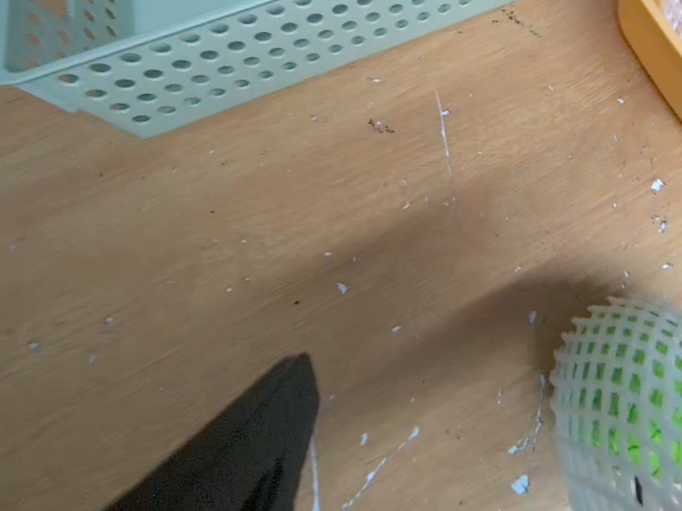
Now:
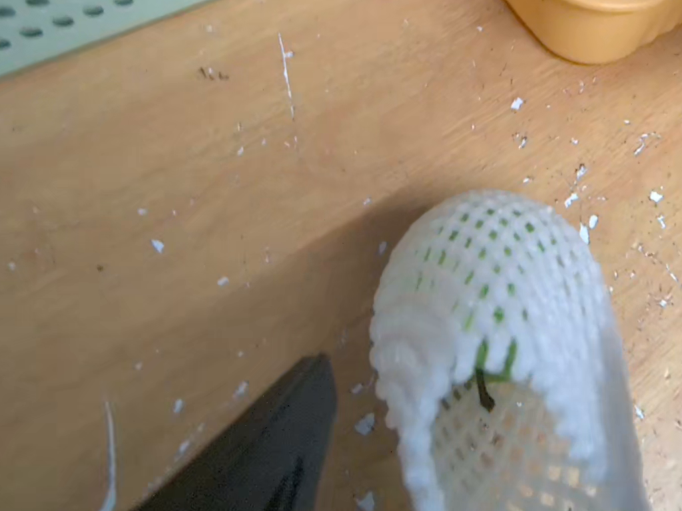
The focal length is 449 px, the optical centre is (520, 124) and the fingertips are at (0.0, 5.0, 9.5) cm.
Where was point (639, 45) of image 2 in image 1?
out of view
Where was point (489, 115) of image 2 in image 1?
[630, 194]
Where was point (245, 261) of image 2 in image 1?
[414, 313]
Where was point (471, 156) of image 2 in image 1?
[613, 235]
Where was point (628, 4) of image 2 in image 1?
out of view
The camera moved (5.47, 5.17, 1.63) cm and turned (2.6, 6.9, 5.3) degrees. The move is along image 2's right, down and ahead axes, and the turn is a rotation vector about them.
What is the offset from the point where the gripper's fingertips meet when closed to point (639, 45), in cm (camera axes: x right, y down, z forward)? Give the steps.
In image 1: out of view, so can't triangulate
Depth ~ 27.5 cm
Right of the camera ~ 7.3 cm
Down from the camera ~ -4.5 cm
From the fingertips = (right, down, depth) - fingertips = (7.3, -4.5, 27.5) - (0.0, 5.0, 9.5) = (7.3, -9.5, 18.0) cm
Is that point where the fingertips would close? no
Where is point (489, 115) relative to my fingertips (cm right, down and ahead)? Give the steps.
In image 1: (630, 194)
Lens distortion: small
Corrected for the turn = (630, 194) rotated by (-2.6, -6.9, -5.3) degrees = (582, 205)
Shift in x = 582 - 489 = 93 px
Pixels from centre = 582 - 520 = 62 px
Depth = (focal length * move right - pixels from centre * move ahead) / shift = (449 * 5.47 - 62 * 1.63) / 93 = (2456.03 - 101.06) / 93 = 2354.97 / 93 = 25.3 cm
Right of the camera = (x - centre x) * depth / focal length = (489 - 520) * 25.3 / 449 = -1.7 cm
Down from the camera = (y - centre y) * depth / focal length = (115 - 124) * 25.3 / 449 = -0.5 cm
From the fingertips = (right, down, depth) - fingertips = (-1.7, -0.5, 25.3) - (0.0, 5.0, 9.5) = (-1.7, -5.5, 15.8) cm
Is that point where the fingertips would close? no
